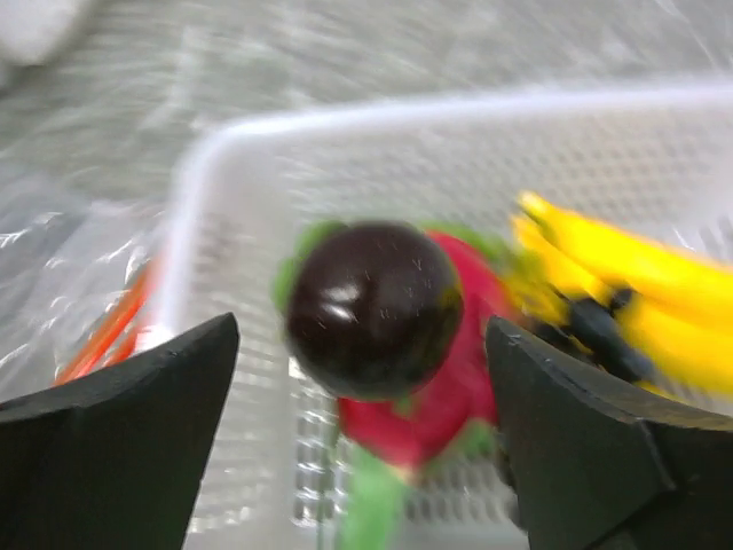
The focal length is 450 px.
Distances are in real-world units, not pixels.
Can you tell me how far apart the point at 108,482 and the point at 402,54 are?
0.408m

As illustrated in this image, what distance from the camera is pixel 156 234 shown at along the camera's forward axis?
36.4 cm

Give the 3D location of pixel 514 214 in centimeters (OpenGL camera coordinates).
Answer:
(9.2, 3.8, -29.8)

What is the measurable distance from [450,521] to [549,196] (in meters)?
0.205

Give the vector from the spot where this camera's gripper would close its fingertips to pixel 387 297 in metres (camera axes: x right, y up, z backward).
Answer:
(0.010, 0.009, -0.016)

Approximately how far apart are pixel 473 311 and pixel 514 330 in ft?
0.335

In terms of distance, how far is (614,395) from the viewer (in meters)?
0.082

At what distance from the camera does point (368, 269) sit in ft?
0.554

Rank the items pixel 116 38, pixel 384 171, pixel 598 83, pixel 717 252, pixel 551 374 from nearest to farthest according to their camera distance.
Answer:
pixel 551 374, pixel 384 171, pixel 717 252, pixel 598 83, pixel 116 38

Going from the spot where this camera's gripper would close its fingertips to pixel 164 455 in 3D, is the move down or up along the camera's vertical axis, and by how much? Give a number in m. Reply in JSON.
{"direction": "down", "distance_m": 0.022}

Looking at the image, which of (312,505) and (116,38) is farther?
(116,38)

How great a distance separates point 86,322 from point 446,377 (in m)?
0.286

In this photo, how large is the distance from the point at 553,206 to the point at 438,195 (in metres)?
0.071

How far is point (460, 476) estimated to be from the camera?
268mm

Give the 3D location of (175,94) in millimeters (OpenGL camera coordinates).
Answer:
(-188, 167, -419)

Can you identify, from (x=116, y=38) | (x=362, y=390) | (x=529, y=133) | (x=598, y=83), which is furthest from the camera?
(x=116, y=38)

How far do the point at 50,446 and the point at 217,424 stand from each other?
69 millimetres

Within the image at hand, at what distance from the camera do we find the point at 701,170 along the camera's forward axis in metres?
0.259

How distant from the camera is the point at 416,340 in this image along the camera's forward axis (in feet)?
0.549

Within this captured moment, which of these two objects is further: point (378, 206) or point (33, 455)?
point (378, 206)

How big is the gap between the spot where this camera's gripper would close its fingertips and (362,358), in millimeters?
19

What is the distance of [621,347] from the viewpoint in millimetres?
218

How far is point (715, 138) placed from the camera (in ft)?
0.786

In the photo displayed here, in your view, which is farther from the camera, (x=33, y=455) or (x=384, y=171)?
(x=384, y=171)

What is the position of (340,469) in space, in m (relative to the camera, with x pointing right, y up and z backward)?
(-0.021, -0.120, -0.275)

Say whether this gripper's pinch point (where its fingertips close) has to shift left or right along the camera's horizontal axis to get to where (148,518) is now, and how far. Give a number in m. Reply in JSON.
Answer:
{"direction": "left", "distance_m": 0.042}

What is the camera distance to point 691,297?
0.242 m
